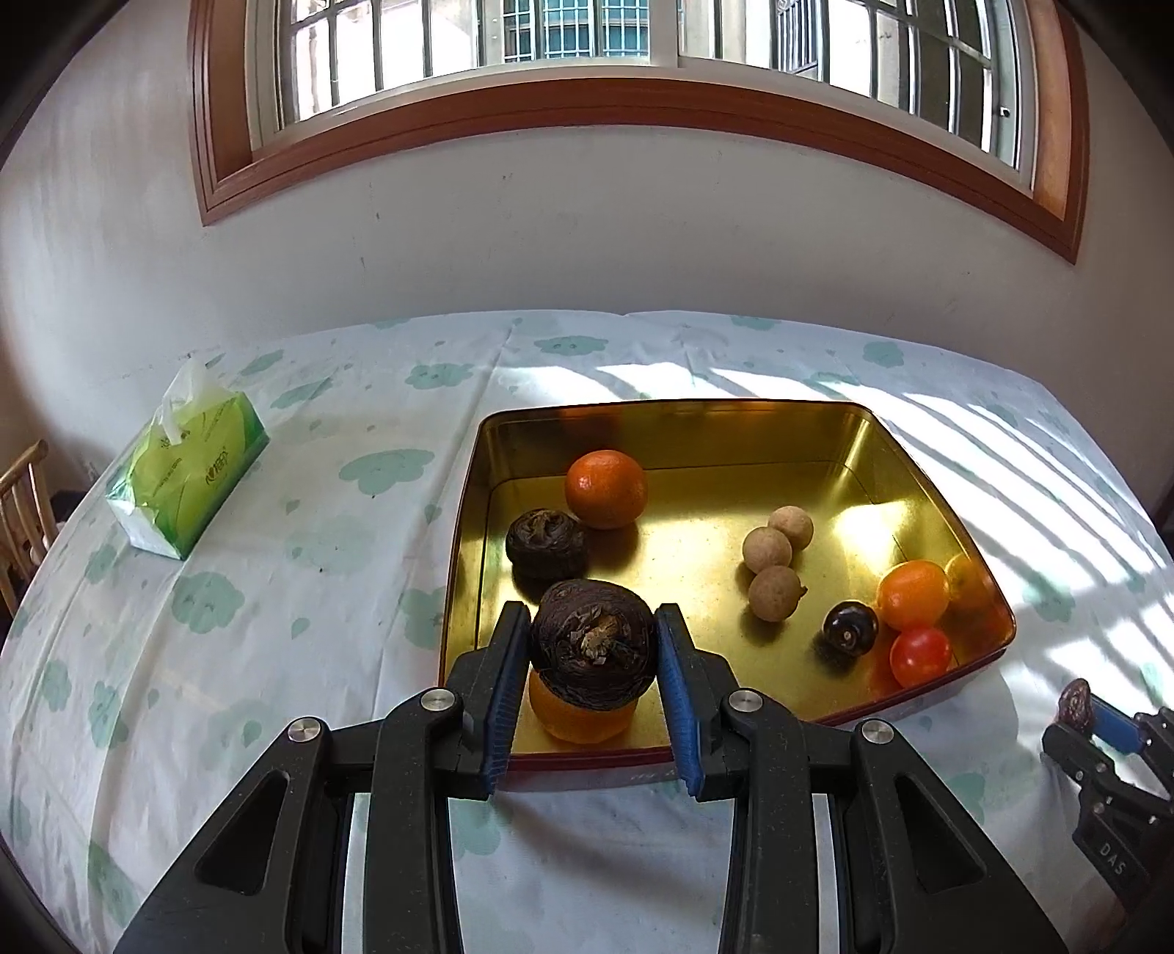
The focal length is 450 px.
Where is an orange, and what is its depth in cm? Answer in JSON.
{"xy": [605, 488], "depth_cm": 21.3}
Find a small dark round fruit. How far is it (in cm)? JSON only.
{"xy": [850, 627], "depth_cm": 16.8}
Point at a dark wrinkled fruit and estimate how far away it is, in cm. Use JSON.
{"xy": [593, 634], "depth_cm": 10.4}
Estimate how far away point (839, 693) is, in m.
0.16
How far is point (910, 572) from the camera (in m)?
0.17
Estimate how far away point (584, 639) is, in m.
0.10
